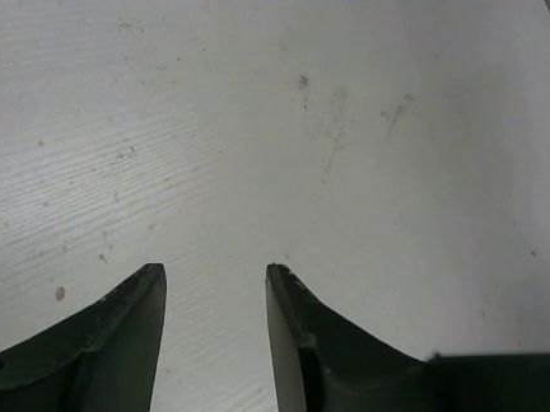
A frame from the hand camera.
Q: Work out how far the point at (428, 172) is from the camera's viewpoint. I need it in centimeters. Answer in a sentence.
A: The point at (428, 172) lies at roughly 37.5 centimeters from the camera.
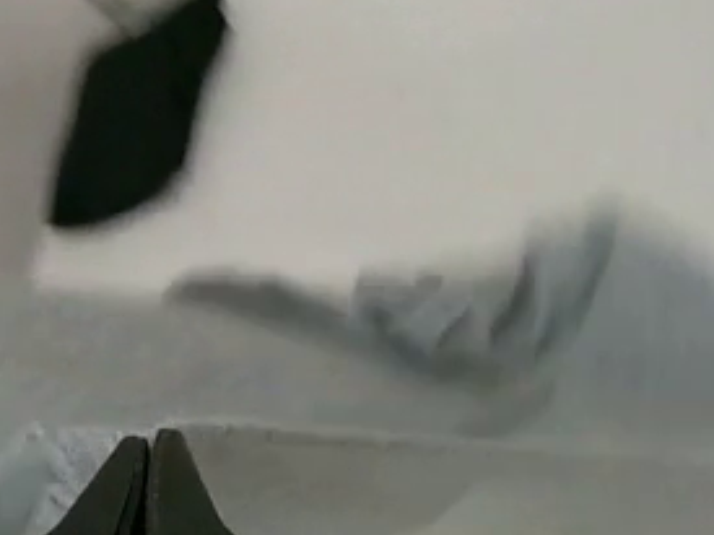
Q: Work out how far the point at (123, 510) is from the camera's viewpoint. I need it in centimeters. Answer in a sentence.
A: The point at (123, 510) lies at roughly 11.0 centimeters from the camera.
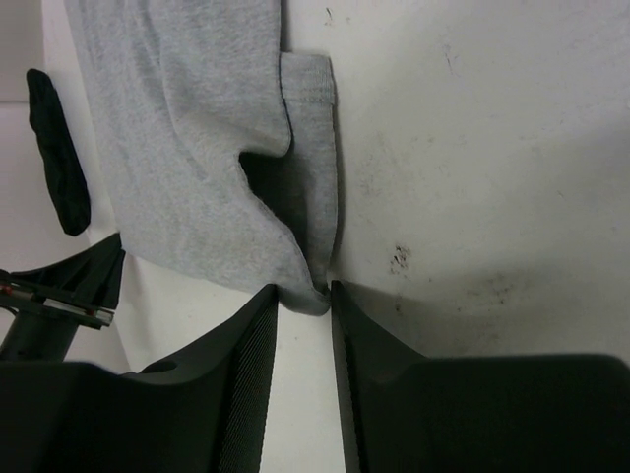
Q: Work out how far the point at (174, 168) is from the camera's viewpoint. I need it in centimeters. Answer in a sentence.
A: The point at (174, 168) lies at roughly 23.6 centimeters from the camera.
